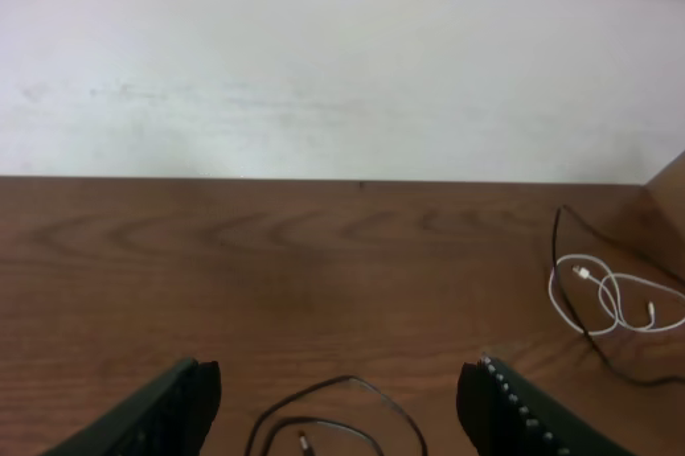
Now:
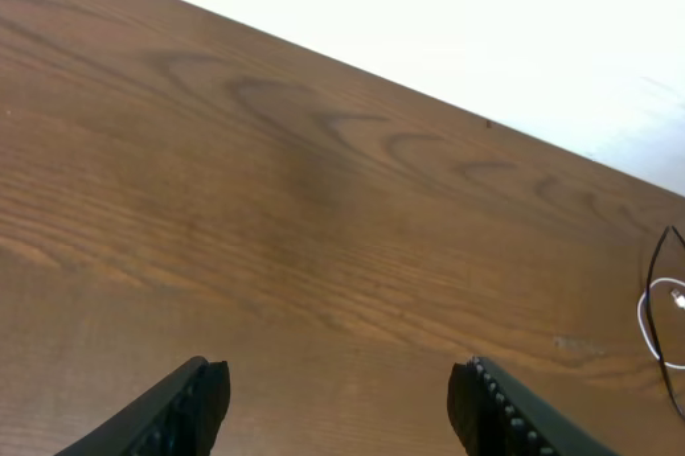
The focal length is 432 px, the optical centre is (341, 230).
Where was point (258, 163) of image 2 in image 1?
[155, 293]
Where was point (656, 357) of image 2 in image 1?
[580, 331]
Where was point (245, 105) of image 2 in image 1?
[131, 246]
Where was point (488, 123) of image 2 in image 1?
[361, 183]
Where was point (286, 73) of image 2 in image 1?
[163, 206]
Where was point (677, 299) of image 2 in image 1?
[580, 272]
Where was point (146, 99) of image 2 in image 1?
[34, 274]
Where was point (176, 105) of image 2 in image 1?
[65, 268]
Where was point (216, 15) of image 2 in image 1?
[86, 178]
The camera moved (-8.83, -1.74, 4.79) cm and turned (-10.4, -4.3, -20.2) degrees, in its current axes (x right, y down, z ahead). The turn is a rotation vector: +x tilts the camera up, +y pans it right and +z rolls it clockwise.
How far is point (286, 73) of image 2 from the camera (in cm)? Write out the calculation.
In image 1: (163, 206)
Lens distortion: small
Corrected for the turn = (163, 206) rotated by (10.4, 4.3, 20.2) degrees = (226, 73)
Shift in x = 226 - 286 = -60 px
Pixels from centre = 226 - 341 = -115 px
Depth = (focal length * move right - pixels from centre * move ahead) / shift = (432 * (-8.83) - (-115) * 4.79) / (-60) = (-3814.56 - (-550.85)) / (-60) = -3263.71 / (-60) = 54.4 cm
